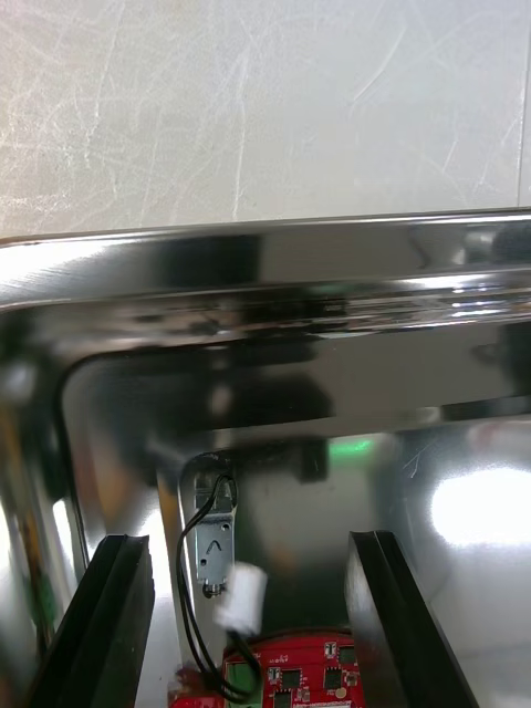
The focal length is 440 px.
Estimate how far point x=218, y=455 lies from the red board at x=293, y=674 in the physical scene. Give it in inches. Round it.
3 in
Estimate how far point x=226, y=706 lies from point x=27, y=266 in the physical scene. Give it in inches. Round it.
6 in
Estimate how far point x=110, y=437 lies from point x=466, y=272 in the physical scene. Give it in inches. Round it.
4 in
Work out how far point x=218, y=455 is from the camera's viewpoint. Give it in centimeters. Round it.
12 cm
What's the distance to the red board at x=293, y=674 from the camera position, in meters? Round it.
0.13 m
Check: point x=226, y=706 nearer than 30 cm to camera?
Yes
